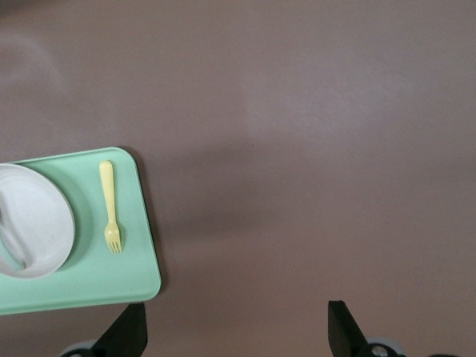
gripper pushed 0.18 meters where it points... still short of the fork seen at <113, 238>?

yes

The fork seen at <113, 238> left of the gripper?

yes

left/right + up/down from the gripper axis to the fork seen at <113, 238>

left: 0.231 meters / down: 0.057 meters

